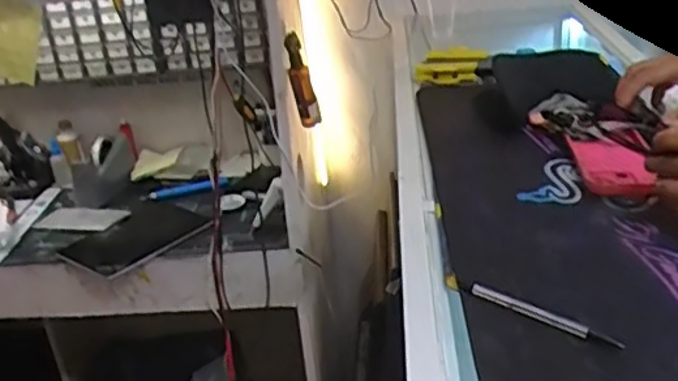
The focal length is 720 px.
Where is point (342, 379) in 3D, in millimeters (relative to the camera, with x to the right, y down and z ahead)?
(7, 408, 1568)

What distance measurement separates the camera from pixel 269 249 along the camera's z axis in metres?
1.334

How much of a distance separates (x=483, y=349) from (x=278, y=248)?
82.2 cm

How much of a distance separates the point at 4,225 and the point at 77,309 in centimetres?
26.2

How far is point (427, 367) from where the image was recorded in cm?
53.8

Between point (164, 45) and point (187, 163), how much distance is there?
0.895 feet

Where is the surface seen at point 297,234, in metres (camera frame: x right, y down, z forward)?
(-0.075, 0.080, 1.321)

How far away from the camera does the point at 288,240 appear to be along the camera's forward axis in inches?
51.25

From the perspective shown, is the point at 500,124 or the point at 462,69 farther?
the point at 462,69

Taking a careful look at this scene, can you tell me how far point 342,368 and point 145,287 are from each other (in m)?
0.473

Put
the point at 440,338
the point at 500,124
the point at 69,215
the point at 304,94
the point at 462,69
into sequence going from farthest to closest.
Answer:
the point at 69,215, the point at 304,94, the point at 462,69, the point at 500,124, the point at 440,338

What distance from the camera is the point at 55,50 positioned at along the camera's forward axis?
1.562 m

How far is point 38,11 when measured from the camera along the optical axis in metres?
1.481

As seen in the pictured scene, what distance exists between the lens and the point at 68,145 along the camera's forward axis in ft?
5.694

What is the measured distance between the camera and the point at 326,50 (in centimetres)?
173.9

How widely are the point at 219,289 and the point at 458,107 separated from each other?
1.929 ft

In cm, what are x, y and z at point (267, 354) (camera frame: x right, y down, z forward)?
(-14.5, 33.4, 148.0)

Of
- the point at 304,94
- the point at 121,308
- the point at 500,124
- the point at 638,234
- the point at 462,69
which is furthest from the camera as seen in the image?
the point at 121,308

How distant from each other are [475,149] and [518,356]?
1.333ft

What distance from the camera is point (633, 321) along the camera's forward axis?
0.561 meters

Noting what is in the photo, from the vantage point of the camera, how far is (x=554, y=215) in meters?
0.721

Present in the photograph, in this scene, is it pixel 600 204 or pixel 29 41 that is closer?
pixel 600 204

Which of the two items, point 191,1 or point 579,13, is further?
point 579,13
